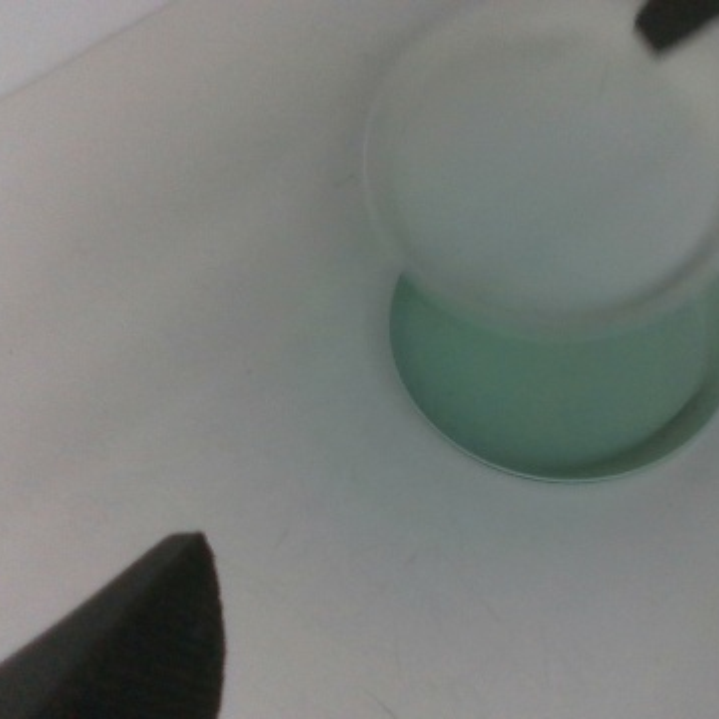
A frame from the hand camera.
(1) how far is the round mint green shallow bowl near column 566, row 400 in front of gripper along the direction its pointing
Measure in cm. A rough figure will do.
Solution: 33
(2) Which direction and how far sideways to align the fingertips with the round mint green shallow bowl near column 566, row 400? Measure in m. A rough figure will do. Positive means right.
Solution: 0.05
